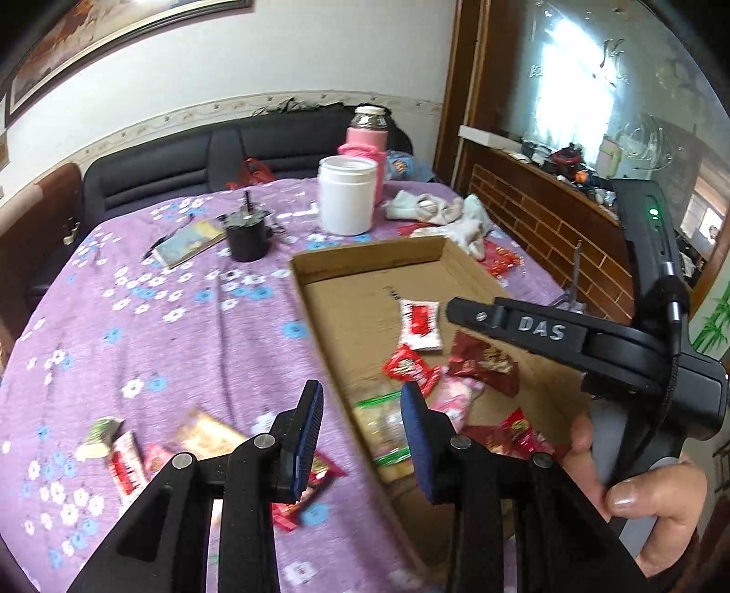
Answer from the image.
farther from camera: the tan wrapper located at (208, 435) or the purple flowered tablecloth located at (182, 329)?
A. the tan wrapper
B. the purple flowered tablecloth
B
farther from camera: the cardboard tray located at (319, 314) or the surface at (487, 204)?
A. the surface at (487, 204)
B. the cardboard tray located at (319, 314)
A
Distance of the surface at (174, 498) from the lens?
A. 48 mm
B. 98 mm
A
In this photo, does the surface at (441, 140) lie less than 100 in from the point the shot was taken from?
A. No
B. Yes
B
